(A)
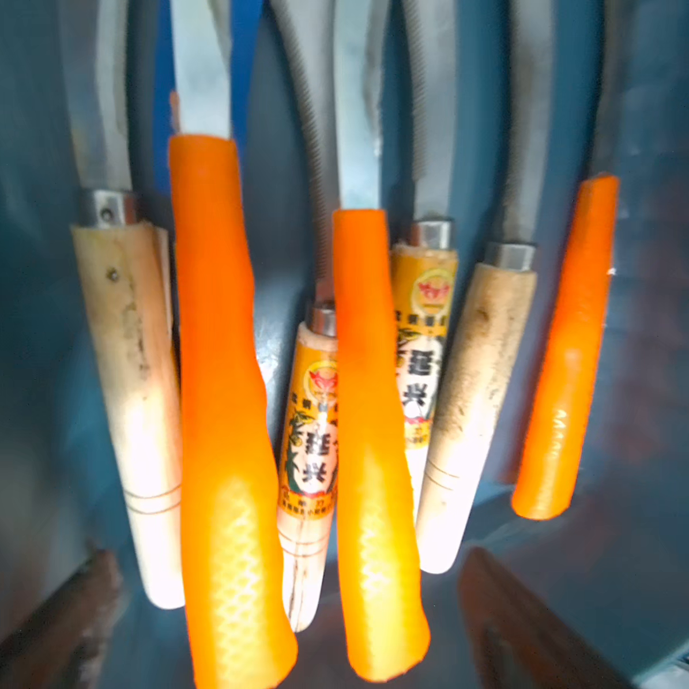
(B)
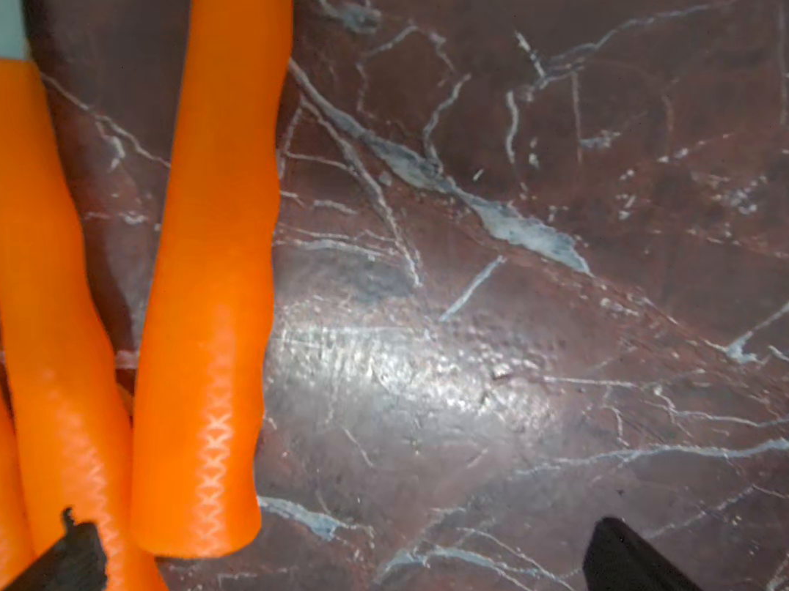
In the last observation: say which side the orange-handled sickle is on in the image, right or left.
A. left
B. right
A.
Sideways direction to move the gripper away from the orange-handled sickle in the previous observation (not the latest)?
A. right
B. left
A.
